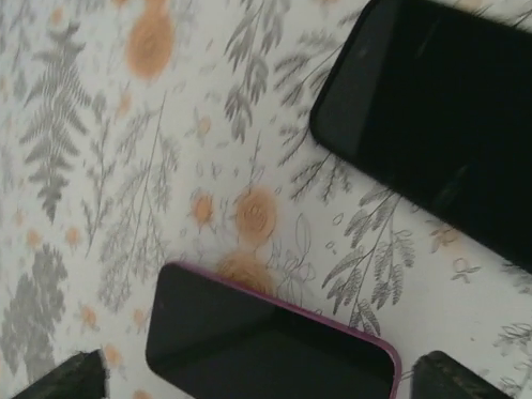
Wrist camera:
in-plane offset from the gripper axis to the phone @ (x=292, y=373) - 1.8 cm right and 9.5 cm down
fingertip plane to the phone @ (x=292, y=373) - 10.0 cm
